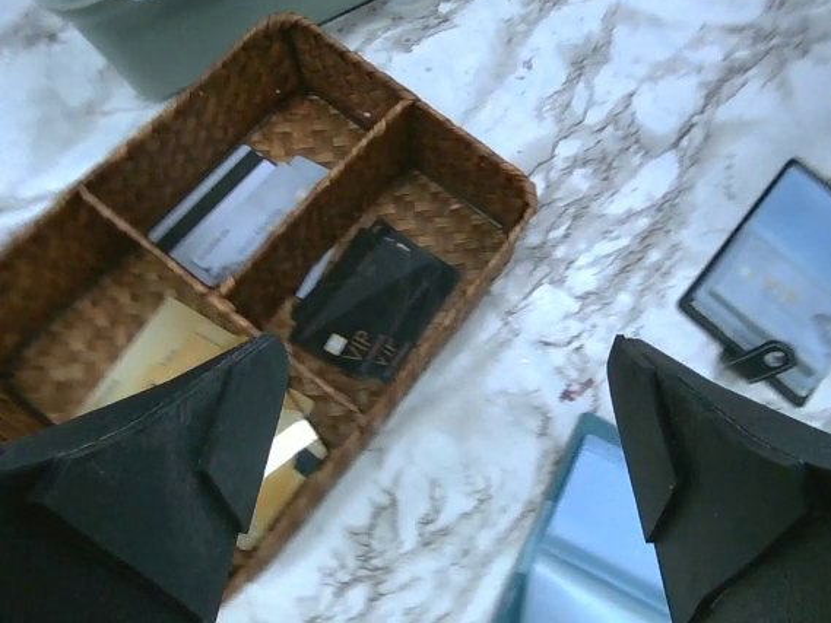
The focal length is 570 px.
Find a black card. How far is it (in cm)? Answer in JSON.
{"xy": [373, 305], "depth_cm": 35.8}
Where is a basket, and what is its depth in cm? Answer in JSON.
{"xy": [497, 186], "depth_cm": 33.6}
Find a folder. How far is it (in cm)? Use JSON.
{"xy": [592, 536], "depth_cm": 32.4}
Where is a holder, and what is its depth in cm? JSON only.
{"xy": [796, 280], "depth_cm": 38.8}
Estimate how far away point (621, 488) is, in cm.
33.4
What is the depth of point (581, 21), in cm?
44.9
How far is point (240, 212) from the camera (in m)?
0.364
